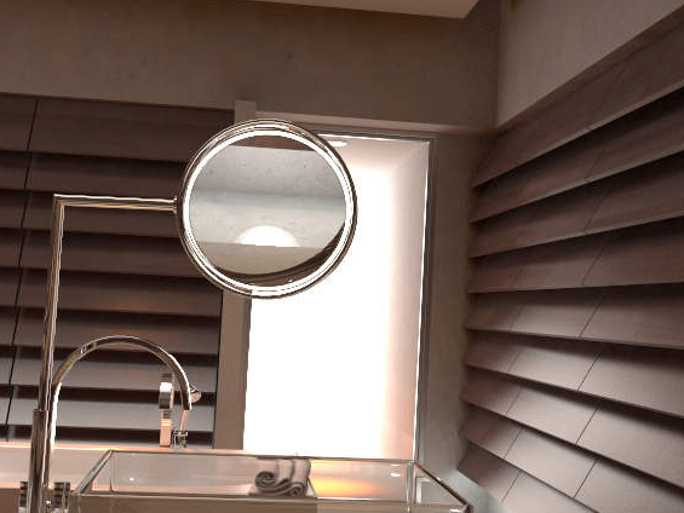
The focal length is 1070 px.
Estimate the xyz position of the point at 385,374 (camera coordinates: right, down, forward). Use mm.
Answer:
(234, 630, 5758)

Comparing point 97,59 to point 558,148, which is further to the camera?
point 97,59

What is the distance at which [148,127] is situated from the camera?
5.41 meters

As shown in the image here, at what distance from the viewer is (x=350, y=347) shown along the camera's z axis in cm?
575

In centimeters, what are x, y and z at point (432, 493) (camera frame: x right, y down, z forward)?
(11, 29, 130)

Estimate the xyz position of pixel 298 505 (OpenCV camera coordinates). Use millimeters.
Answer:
(-44, 252, 1097)

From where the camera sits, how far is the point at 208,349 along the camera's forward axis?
17.4 feet

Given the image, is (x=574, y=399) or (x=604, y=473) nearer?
(x=604, y=473)

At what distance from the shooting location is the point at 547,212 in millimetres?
4564

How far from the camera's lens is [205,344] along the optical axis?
533 cm

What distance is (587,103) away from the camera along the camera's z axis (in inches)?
162

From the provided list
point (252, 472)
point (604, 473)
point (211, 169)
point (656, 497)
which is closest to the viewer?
point (211, 169)

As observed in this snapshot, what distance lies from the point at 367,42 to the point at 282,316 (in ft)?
4.93

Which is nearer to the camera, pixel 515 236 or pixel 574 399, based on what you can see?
pixel 574 399

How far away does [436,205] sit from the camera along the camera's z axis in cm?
580

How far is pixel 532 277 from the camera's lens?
456cm

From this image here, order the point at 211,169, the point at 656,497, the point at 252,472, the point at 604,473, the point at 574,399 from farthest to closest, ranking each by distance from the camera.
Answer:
the point at 574,399 → the point at 604,473 → the point at 656,497 → the point at 252,472 → the point at 211,169

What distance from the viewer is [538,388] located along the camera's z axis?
180 inches

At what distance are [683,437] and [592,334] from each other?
0.69 metres

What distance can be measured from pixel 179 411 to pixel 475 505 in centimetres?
166

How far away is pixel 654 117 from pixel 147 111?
9.33 ft

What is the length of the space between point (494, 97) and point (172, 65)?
65.8 inches

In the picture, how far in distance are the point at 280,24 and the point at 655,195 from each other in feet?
8.96
